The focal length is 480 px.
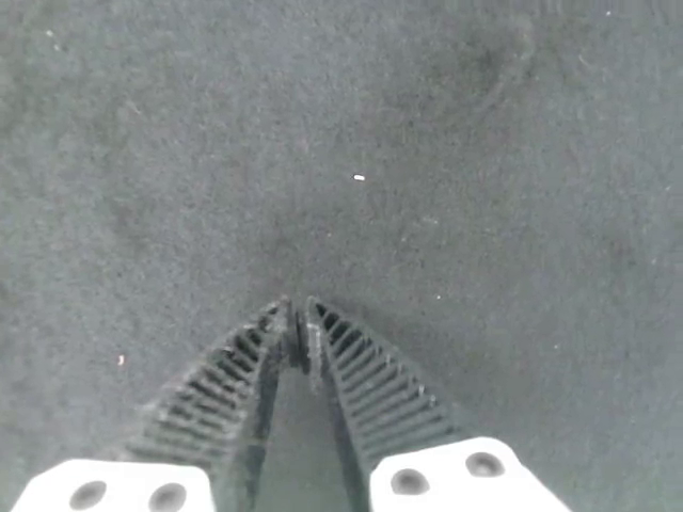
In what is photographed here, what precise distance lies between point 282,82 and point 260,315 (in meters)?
0.060

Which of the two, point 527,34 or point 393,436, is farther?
point 527,34

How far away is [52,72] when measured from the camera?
0.115 meters

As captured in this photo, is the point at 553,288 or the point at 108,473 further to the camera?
the point at 553,288

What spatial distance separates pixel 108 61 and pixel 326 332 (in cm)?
8.3

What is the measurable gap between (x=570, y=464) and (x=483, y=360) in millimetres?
47

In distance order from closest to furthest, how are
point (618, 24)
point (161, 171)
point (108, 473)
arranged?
point (108, 473) < point (161, 171) < point (618, 24)

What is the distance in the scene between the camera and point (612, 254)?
149 mm

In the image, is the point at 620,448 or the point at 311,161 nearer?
the point at 311,161

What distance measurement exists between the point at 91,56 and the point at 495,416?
147mm

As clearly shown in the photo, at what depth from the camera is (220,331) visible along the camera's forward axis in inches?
5.03

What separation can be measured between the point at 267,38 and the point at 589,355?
0.434ft

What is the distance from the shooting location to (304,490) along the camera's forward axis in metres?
0.137

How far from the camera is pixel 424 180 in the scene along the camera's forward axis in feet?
0.443

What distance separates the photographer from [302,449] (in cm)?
13.6

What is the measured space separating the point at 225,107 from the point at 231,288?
0.153 feet

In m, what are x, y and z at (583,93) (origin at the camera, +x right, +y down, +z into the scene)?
(0.072, -0.046, 0.142)

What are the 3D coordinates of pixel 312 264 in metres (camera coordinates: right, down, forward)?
(-0.006, 0.004, 0.131)

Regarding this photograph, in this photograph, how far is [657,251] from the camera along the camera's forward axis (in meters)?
0.152

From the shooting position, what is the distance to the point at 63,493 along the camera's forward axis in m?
0.069

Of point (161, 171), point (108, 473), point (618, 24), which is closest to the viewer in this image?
point (108, 473)

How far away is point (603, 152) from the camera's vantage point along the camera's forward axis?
14.5 centimetres

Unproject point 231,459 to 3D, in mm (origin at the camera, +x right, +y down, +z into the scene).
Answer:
(-17, 35, 80)
